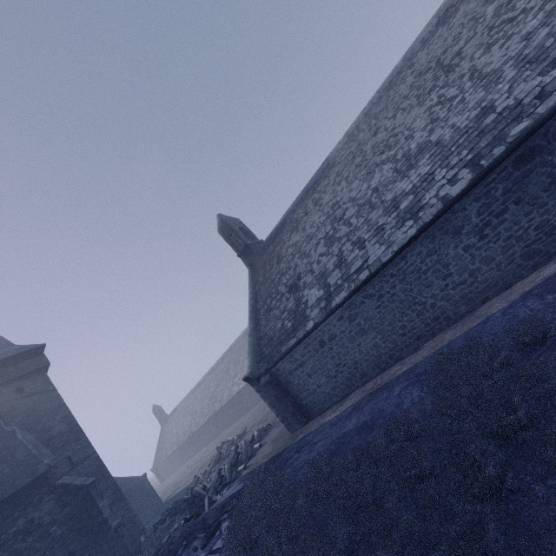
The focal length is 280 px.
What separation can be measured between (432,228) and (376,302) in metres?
2.97

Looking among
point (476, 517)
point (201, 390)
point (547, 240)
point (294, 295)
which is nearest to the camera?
point (476, 517)

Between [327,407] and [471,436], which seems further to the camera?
[327,407]

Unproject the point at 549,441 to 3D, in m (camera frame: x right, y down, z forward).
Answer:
(3.11, 1.88, 3.19)

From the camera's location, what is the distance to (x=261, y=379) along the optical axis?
12.9m

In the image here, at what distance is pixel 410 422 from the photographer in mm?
5590

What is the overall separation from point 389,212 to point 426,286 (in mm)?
2844

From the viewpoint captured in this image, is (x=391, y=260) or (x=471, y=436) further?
(x=391, y=260)

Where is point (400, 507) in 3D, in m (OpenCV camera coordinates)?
(1.79, 3.35, 4.05)

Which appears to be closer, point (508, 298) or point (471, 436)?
point (471, 436)

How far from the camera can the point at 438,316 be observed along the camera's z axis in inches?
349

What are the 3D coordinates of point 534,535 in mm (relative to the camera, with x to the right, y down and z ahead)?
(2254, 2262, 2441)

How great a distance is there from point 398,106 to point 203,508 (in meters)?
19.1

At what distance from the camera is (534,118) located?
22.1 ft

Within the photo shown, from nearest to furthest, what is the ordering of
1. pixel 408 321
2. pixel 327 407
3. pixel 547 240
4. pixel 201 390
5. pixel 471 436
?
pixel 471 436 → pixel 547 240 → pixel 408 321 → pixel 327 407 → pixel 201 390

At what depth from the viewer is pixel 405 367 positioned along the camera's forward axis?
29.0ft

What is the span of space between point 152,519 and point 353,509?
2767 cm

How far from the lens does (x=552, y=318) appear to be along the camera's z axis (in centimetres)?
489

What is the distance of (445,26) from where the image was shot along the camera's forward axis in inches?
452

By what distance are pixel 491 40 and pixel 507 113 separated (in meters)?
3.59

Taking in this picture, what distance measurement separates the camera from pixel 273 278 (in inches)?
614

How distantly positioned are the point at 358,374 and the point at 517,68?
10592 mm

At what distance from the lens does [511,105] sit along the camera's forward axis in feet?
24.3
